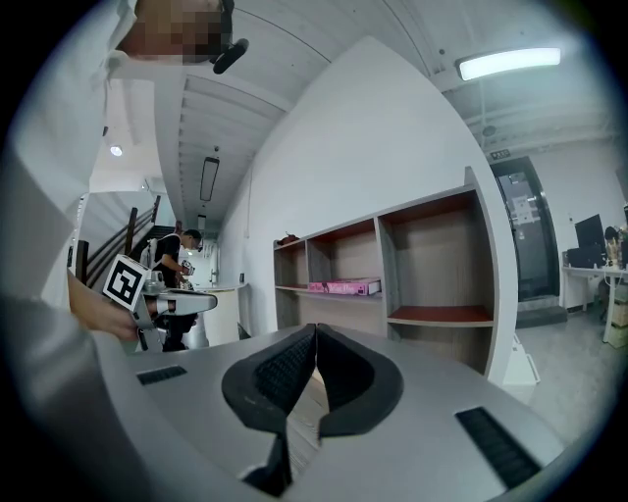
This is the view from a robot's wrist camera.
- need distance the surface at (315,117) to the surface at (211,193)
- 232.6 centimetres
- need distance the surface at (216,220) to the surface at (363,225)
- 481.9 centimetres
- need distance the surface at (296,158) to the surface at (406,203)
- 94.7 centimetres
